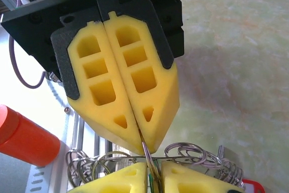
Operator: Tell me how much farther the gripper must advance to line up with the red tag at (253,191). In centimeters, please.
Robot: 8.7
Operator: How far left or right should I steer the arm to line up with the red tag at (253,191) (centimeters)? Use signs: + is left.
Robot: -11.7
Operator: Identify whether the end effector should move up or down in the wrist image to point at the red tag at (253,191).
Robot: down
